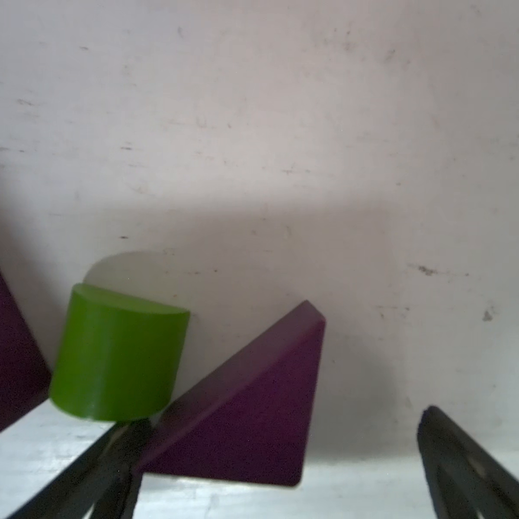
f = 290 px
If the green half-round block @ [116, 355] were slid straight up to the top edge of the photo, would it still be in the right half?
No.
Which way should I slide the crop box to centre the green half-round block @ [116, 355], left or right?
Left.
